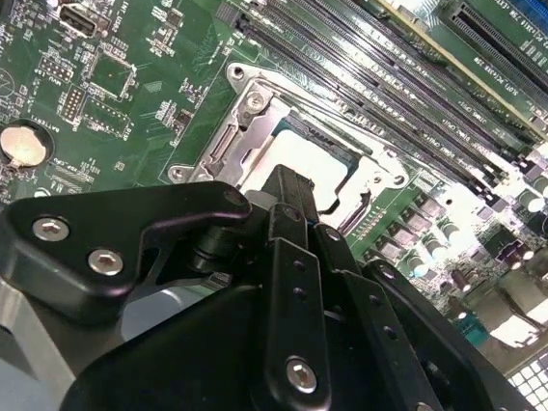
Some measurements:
Which lies at the greater depth: pixel (368, 140) or pixel (353, 8)?
Answer:
pixel (368, 140)
Which lies at the greater depth: the cpu at (325, 166) or pixel (240, 311)?
Answer:
the cpu at (325, 166)
Which lies at the greater depth: pixel (171, 228) or pixel (313, 39)?
Answer:
pixel (313, 39)
Along the viewing direction, how far away is the socket at (232, 123)? (Unit: cm) A rough figure will do.
Answer:
~17cm
What depth does the camera see pixel (118, 63) at? (Unit: cm) A rough figure will do.
Answer:
~16cm
Using depth, how far is the socket at (232, 123) from the cpu at (325, 166)? (Unit: cm) A rough figure will do.
Answer:
~5cm
Along the viewing direction, how far away is pixel (198, 103)? (Unit: cm) A rough figure will do.
Answer:
~17cm
